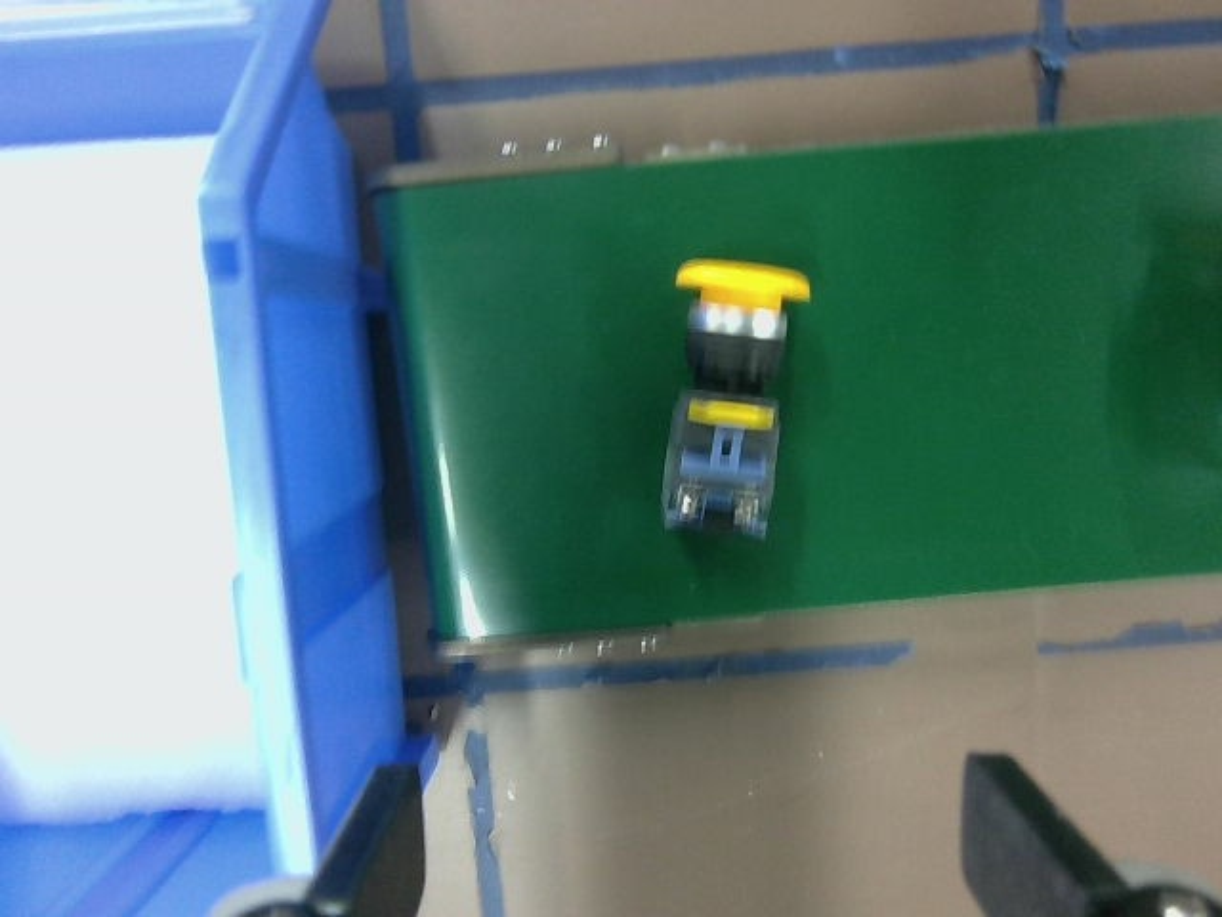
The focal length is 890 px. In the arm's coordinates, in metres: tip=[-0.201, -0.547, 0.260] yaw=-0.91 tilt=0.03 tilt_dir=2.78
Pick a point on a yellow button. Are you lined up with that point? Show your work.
Yellow button: pixel (730, 411)
Going straight down, the gripper lands at: (665, 571)
Offset right in the image ≈ 0.021 m
Offset up in the image ≈ 0.057 m
Image right, in the arm's axes = (cos(yaw), sin(yaw)) = (cos(-0.91), sin(-0.91)) = (0.614, -0.790)
Image up, in the arm's axes = (-sin(yaw), cos(yaw)) = (0.790, 0.614)
Move = offset right × image right + offset up × image up = 0.021 × (0.614, -0.790) + 0.057 × (0.790, 0.614) = (0.058, 0.018) m
New position = tip + move = (-0.201, -0.547) + (0.058, 0.018) = (-0.143, -0.529) m
Length of the move = √(0.058² + 0.018²) = 0.061 m
Lined up (within 0.02 m)? 0.061 ≥ 0.02, so no
